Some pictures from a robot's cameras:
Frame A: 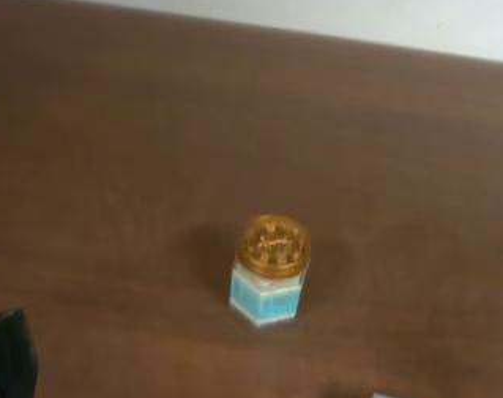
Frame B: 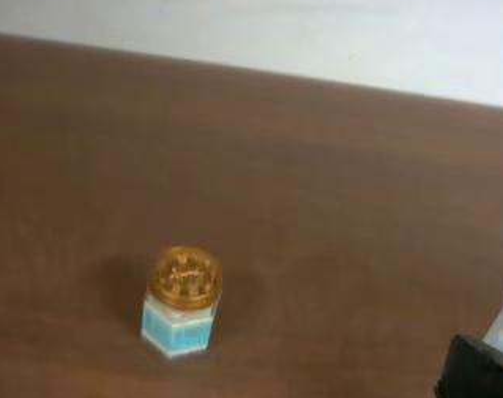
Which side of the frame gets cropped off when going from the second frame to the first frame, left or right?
right

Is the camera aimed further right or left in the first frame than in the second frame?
left

